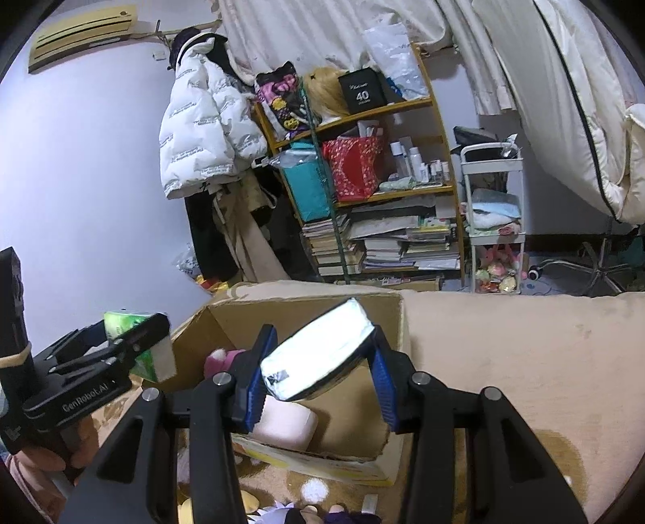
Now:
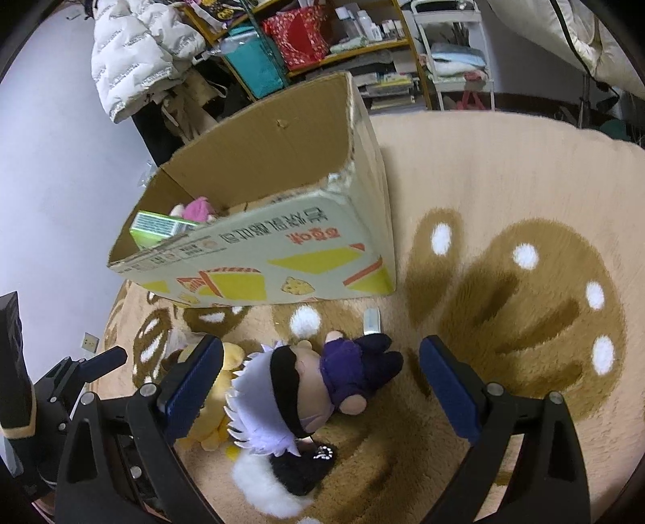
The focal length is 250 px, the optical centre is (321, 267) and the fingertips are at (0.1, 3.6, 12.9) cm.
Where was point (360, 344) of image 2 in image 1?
[356, 520]
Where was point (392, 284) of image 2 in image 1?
[392, 482]
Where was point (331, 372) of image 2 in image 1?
out of view
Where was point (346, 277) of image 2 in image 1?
[357, 479]
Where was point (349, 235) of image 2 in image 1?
[369, 473]
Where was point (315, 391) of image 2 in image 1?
out of view
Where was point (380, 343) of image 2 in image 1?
[371, 522]
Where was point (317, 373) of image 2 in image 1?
out of view
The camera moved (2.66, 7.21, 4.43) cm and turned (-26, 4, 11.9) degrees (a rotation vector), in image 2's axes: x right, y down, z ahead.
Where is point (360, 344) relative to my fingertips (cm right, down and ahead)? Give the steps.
In image 1: (356, 520)
Lens distortion: too large to triangulate
Depth ~ 14.6 cm
Right of the camera ~ 2.4 cm
Down from the camera ~ 4.7 cm
From the fingertips = (right, down, depth) - fingertips = (2.4, 4.7, 14.6) - (0.1, 3.6, 12.9) = (2.3, 1.1, 1.7) cm
Between the fingers? maybe
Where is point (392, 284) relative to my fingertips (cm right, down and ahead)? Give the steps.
In image 1: (392, 482)
Lens distortion: too large to triangulate
Depth ~ 16.5 cm
Right of the camera ~ 4.9 cm
Down from the camera ~ 1.2 cm
From the fingertips = (right, down, depth) - fingertips = (4.9, 1.2, 16.5) - (0.1, 3.6, 12.9) = (4.8, -2.4, 3.6) cm
Between the fingers? no
